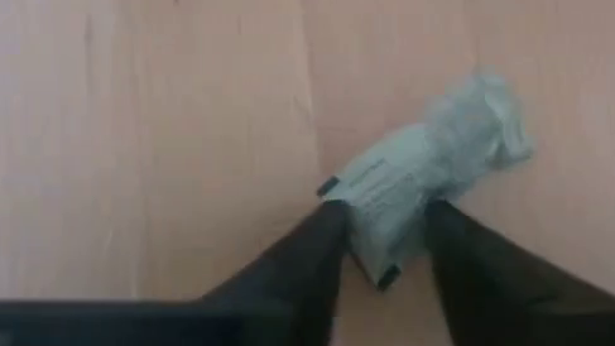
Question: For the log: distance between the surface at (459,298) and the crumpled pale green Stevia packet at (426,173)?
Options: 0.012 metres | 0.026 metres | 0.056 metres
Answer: 0.026 metres

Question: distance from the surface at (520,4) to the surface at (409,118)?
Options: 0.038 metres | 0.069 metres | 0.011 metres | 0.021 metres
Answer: 0.038 metres

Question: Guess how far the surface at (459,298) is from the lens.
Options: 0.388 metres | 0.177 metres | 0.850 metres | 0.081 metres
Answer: 0.081 metres

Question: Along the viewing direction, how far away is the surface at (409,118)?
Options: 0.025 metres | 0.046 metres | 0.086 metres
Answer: 0.086 metres

